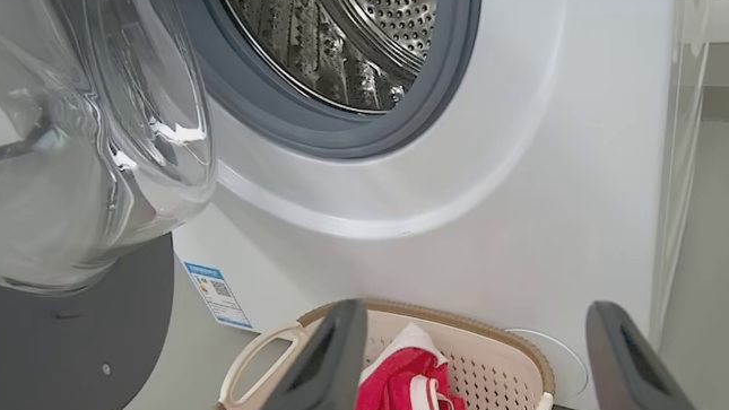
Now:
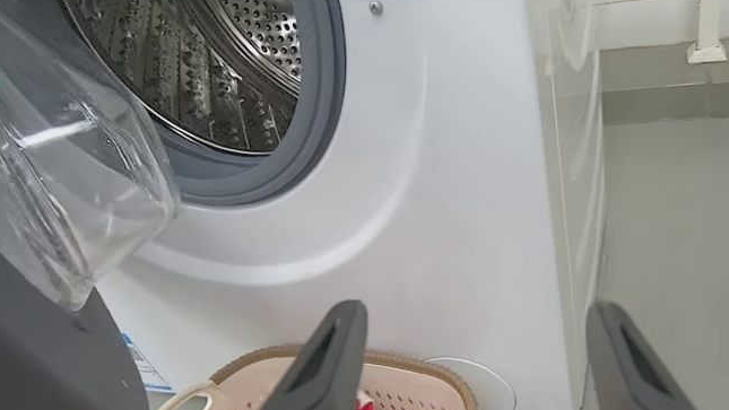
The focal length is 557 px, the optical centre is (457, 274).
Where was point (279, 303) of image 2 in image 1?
[370, 257]
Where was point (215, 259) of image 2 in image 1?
[314, 208]
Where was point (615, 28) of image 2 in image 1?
[719, 21]
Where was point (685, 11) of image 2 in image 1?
out of view
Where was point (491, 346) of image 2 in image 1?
[571, 324]
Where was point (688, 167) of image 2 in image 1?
out of view
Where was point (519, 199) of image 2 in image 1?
[629, 182]
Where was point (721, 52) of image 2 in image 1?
out of view
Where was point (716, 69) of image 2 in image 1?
out of view
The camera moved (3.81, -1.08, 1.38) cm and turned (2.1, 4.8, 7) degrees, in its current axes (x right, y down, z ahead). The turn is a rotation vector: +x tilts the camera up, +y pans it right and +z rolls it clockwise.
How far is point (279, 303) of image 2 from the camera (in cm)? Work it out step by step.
In image 1: (370, 257)
Lens distortion: small
Without the rotation = (370, 257) rotated by (-2.1, -4.8, -7) degrees = (321, 291)
Shift in x = 321 - 279 = 42 px
Pixels from centre = 321 - 457 = -136 px
Depth = (focal length * move right - pixels from centre * move ahead) / shift = (557 * 3.81 - (-136) * 1.38) / 42 = (2122.17 - (-187.68)) / 42 = 2309.85 / 42 = 55.0 cm
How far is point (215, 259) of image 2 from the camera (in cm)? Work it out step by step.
In image 1: (314, 208)
Lens distortion: small
Without the rotation = (314, 208) rotated by (-2.1, -4.8, -7) degrees = (258, 248)
Shift in x = 258 - 215 = 43 px
Pixels from centre = 258 - 457 = -199 px
Depth = (focal length * move right - pixels from centre * move ahead) / shift = (557 * 3.81 - (-199) * 1.38) / 43 = (2122.17 - (-274.62)) / 43 = 2396.79 / 43 = 55.7 cm
